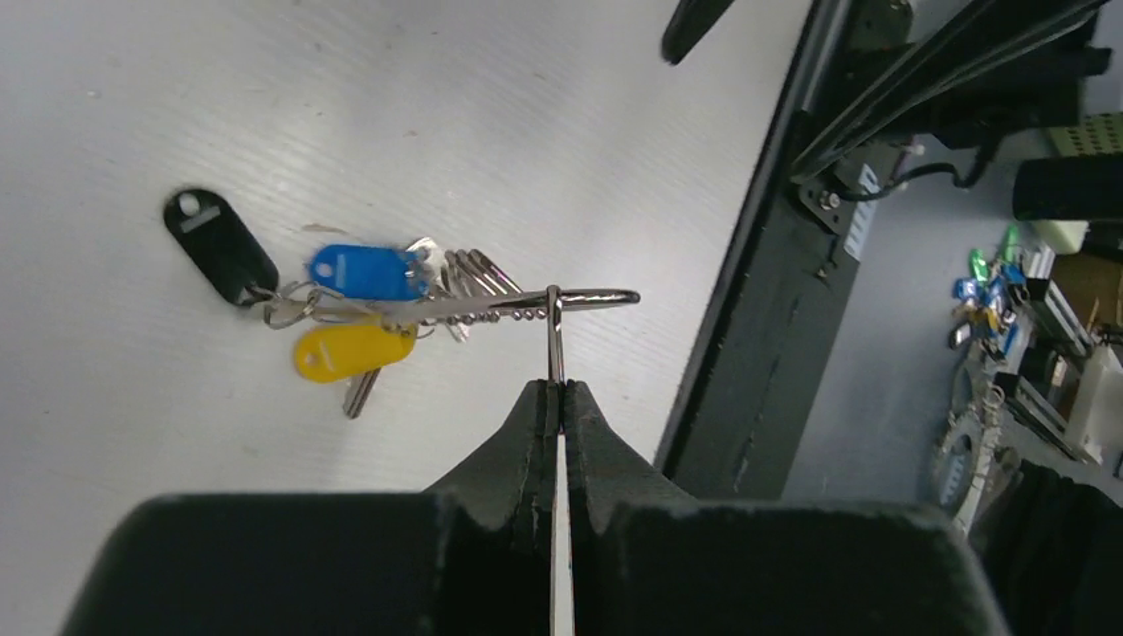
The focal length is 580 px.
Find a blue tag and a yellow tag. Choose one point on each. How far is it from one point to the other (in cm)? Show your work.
Blue tag: at (360, 270), depth ≈ 24.2 cm
Yellow tag: at (341, 351), depth ≈ 24.2 cm
Gap in the image plane ≈ 3.5 cm
Depth gap = 24.2 - 24.2 = 0.0 cm
Total distance = √(gap in the image plane² + depth gap²) = √(3.5² + 0.0²) = 3.5 cm
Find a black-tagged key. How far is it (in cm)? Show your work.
Pixel: (208, 231)
Opposite edges: (196, 264), (245, 226)
Size in the image = √((245 - 196)² + (264 - 226)²) = 62 px
True size ≈ 2.2 cm
Distance from the camera = focal length · true size / size in the image = 580 · 2.2 / 62 = 20.6 cm
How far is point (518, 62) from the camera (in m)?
0.28
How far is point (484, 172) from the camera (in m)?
0.27
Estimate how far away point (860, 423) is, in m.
0.52
